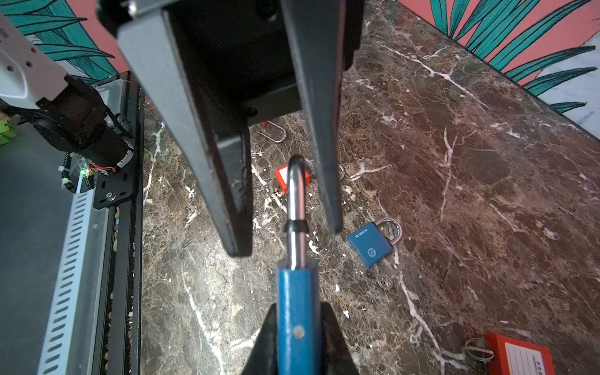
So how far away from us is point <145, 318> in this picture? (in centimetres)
28.1 cm
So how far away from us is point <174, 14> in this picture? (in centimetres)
7.0 cm
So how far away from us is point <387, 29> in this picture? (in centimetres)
52.4 cm
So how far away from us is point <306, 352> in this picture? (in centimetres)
5.7 cm
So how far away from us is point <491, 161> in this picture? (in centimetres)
32.5 cm
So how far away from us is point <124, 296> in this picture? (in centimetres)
29.7 cm
